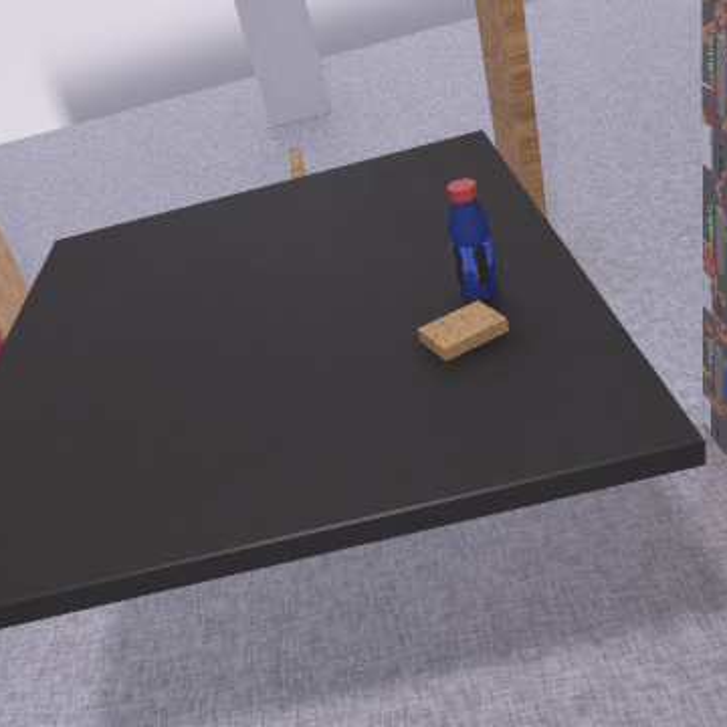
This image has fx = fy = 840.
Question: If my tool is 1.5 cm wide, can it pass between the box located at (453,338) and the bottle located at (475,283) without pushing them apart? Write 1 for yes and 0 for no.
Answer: 1

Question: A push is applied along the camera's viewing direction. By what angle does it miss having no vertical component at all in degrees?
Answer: Around 33°

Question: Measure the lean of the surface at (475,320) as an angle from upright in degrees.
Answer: Around 89°

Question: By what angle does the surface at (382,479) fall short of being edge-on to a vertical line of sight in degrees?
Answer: Around 90°

